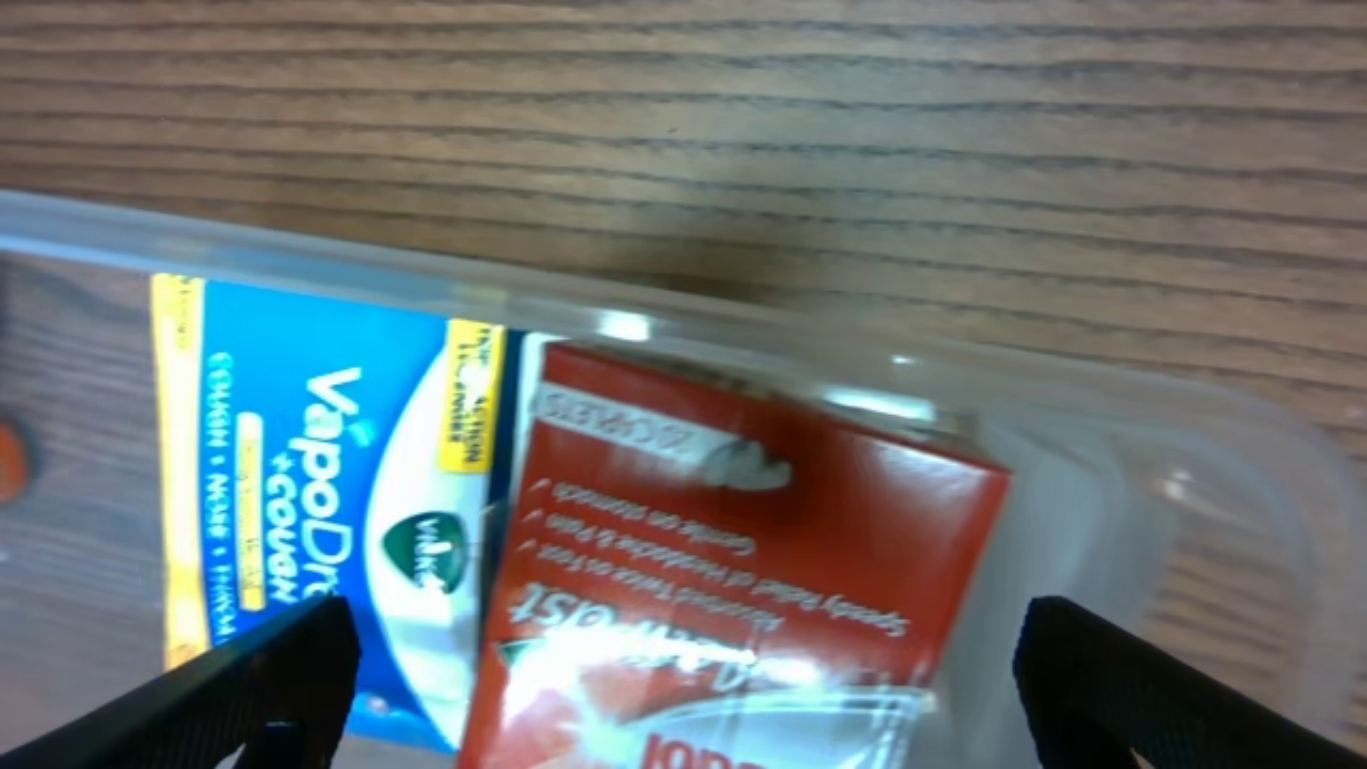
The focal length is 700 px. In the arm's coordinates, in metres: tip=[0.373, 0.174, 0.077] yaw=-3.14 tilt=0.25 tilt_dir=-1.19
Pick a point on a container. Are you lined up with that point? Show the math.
Container: pixel (1180, 522)
Where the gripper would land: (694, 536)
Offset right in the picture: about 0.114 m
Offset up in the picture: about -0.013 m, after correcting for the viewing angle (in raw pixels, the point is above the landing spot)
Picture right, in the arm's axes = (cos(yaw), sin(yaw)) = (cos(-3.14), sin(-3.14)) = (-1.000, -0.002)
Picture up, in the arm's axes = (-sin(yaw), cos(yaw)) = (0.002, -1.000)
Move = offset right * picture right + offset up * picture up = 0.114 * (-1.000, -0.002) + (-0.013) * (0.002, -1.000) = (-0.114, 0.013) m
New position = tip + move = (0.373, 0.174) + (-0.114, 0.013) = (0.259, 0.187) m
Distance to move = sqrt((-0.114)^2 + 0.013^2) = 0.115 m
Lined up (within 0.02 m)? 0.115 >= 0.02, so no
